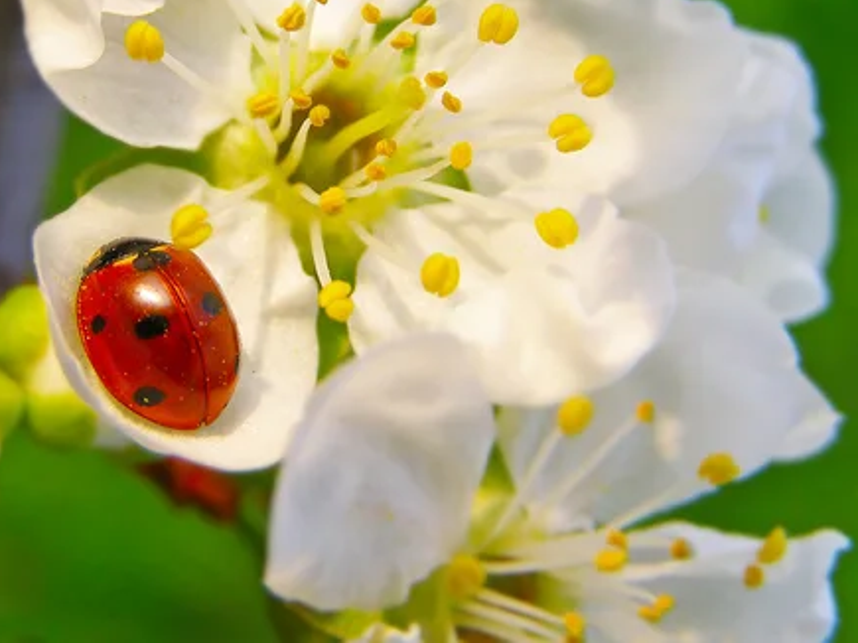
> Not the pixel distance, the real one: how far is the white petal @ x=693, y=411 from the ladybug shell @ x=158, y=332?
Around 19 mm.
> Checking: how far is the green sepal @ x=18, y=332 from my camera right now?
Close to 77 mm.
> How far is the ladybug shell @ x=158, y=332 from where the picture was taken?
Around 72 mm.
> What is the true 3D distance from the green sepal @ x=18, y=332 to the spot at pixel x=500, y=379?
About 17 mm.
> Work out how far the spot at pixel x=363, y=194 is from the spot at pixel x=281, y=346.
Best guess: 7 mm.
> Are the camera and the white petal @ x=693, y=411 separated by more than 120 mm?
no
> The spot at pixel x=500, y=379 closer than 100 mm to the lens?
yes
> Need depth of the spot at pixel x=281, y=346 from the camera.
The depth is 75 mm.
